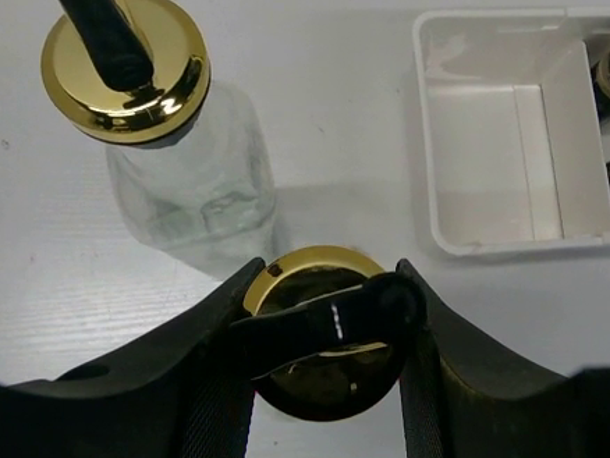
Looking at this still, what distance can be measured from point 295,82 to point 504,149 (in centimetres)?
16.0

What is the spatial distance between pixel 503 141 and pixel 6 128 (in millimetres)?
349

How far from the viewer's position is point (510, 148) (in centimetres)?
38.9

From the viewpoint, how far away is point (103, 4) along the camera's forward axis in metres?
0.091

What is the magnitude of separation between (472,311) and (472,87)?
0.164 metres

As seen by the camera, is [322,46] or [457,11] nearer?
[457,11]

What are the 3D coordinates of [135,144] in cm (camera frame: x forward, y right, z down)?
(12.3, -3.7, -1.9)

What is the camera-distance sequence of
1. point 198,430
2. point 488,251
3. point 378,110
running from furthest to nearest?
point 378,110, point 488,251, point 198,430

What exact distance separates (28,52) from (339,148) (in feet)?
0.752

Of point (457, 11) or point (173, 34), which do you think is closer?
point (173, 34)

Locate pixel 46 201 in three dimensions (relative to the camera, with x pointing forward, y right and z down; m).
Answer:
(0.377, -0.171, -0.019)

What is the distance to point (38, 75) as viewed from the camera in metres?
0.392

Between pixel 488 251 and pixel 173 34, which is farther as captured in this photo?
pixel 488 251

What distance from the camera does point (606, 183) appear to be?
315 mm

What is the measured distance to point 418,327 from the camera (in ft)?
0.324

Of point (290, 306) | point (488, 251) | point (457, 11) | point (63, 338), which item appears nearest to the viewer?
point (290, 306)

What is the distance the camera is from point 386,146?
15.31 inches

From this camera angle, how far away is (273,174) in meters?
0.383

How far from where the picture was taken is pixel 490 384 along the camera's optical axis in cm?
6.5

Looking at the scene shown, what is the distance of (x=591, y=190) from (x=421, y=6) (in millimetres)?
190

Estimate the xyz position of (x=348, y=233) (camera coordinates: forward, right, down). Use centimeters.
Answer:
(37.7, 3.1, 0.3)

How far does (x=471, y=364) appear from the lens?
0.257ft

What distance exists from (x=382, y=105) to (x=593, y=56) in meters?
0.148
